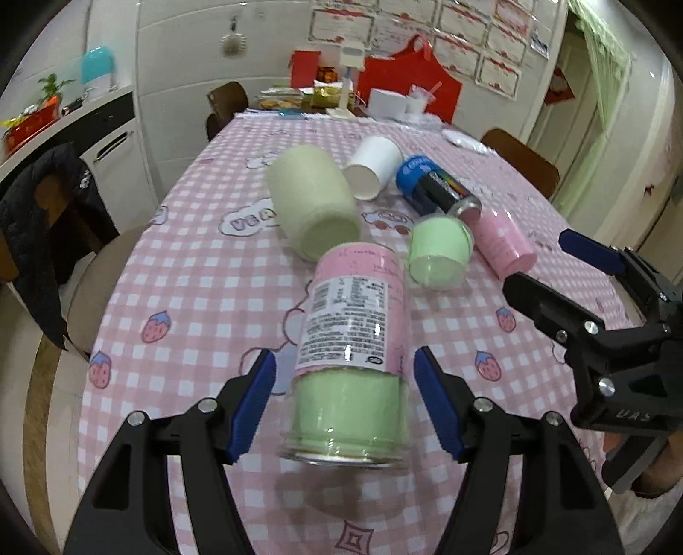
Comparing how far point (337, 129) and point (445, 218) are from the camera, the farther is point (337, 129).
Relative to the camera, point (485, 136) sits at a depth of 87 centimetres.
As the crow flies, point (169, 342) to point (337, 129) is 56 centimetres.
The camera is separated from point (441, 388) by 9 centimetres.
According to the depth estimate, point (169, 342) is 17 centimetres from the camera.
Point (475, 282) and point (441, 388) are 21 centimetres apart.
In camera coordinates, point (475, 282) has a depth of 26 centimetres.
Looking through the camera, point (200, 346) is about 17 centimetres away.
